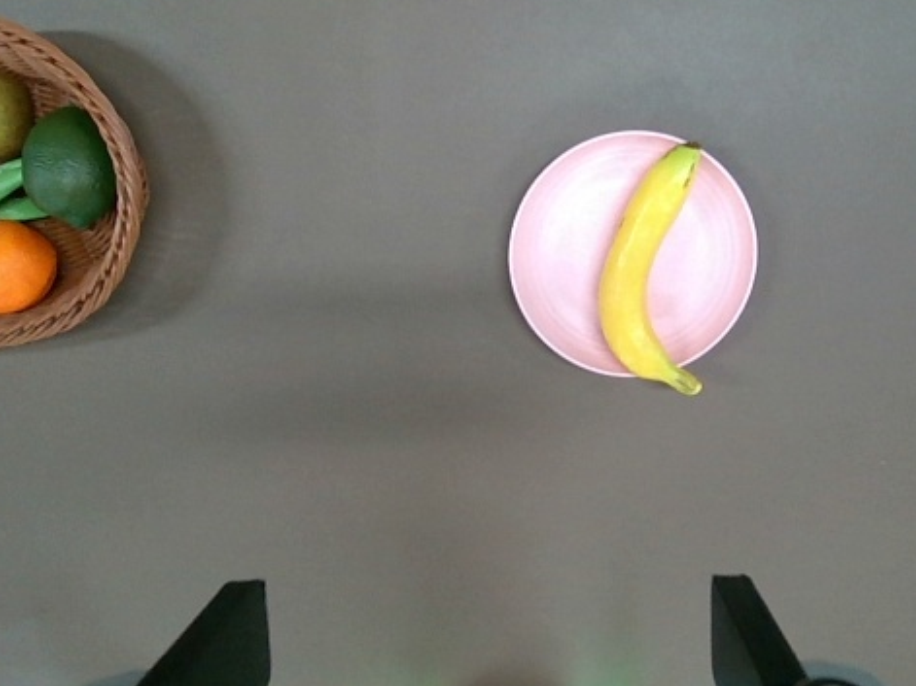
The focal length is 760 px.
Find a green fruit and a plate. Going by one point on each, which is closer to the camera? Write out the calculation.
Green fruit: at (65, 162), depth ≈ 54.6 cm
Plate: at (566, 220), depth ≈ 61.6 cm
Comparison: 54.6 < 61.6
Answer: green fruit
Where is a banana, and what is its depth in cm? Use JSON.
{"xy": [658, 201], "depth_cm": 58.1}
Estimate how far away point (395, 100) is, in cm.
60.7
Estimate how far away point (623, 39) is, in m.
0.59
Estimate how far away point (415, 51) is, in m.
0.60
